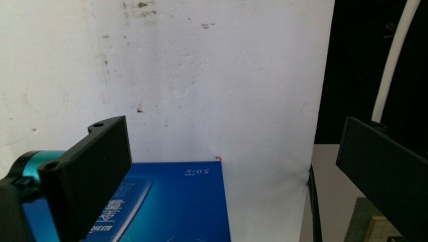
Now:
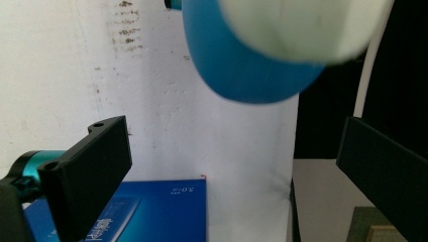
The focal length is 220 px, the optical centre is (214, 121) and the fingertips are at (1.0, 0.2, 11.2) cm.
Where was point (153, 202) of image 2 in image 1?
[167, 184]
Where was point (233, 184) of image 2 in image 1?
[250, 167]
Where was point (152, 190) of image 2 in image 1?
[165, 171]
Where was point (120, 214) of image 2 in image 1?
[132, 195]
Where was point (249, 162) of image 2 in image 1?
[268, 144]
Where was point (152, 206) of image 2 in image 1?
[166, 188]
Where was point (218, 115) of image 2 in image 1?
[237, 91]
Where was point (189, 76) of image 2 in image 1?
[207, 47]
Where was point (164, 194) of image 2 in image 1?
[177, 175]
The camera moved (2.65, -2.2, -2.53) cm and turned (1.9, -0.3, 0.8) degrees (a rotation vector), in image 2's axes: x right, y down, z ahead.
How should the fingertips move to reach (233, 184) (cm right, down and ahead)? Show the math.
Same point in image 1: (250, 167)
Lens distortion: small
With the camera's turn undone = (250, 167) rotated by (-1.9, 0.3, -0.8) degrees = (252, 174)
Disparity in x = 252 - 233 = 19 px
Pixels from centre = 252 - 214 = 38 px
Depth = (focal length * move right - pixels from centre * move ahead) / disparity = (220 * 2.65 - 38 * (-2.53)) / 19 = (583 - (-96.14)) / 19 = 679.14 / 19 = 35.7 cm
Right of the camera = (x - centre x) * depth / focal length = (233 - 214) * 35.7 / 220 = 3.1 cm
Down from the camera = (y - centre y) * depth / focal length = (184 - 121) * 35.7 / 220 = 10.2 cm
Offset = (right, down, depth) - fingertips = (3.1, 10.2, 35.7) - (1.0, 0.2, 11.2) = (2.1, 10.0, 24.5) cm
If I closed now, would that point be between the fingertips? no
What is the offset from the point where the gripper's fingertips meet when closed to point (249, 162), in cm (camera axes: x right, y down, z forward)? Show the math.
Same point in image 1: (268, 144)
Lens distortion: small
With the camera's turn undone = (268, 144) rotated by (-1.9, 0.3, -0.8) degrees = (270, 151)
Disparity in x = 270 - 249 = 21 px
Pixels from centre = 270 - 214 = 56 px
Depth = (focal length * move right - pixels from centre * move ahead) / disparity = (220 * 2.65 - 56 * (-2.53)) / 21 = (583 - (-141.68)) / 21 = 724.68 / 21 = 34.5 cm
Right of the camera: about 5.6 cm
Down from the camera: about 6.6 cm
Offset = (right, down, depth) - fingertips = (5.6, 6.6, 34.5) - (1.0, 0.2, 11.2) = (4.6, 6.4, 23.3) cm
If I closed now, would that point be between the fingertips? no
